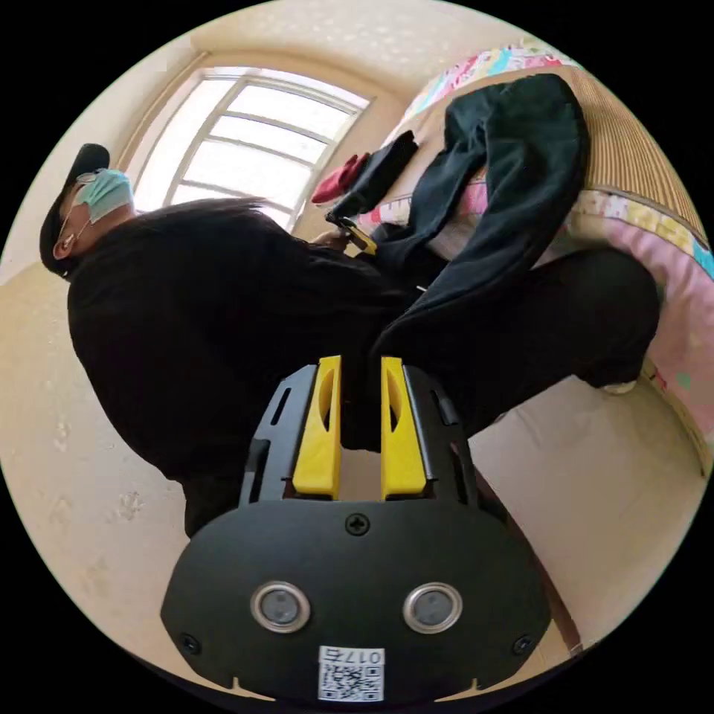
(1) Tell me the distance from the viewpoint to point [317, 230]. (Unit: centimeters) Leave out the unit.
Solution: 177.1
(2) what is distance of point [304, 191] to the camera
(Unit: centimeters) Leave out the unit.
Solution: 164.6
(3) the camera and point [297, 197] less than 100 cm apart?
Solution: No.
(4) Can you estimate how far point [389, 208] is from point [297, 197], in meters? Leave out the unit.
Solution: 1.607
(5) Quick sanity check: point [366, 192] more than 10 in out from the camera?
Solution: Yes.
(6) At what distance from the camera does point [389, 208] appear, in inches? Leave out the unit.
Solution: 29.1
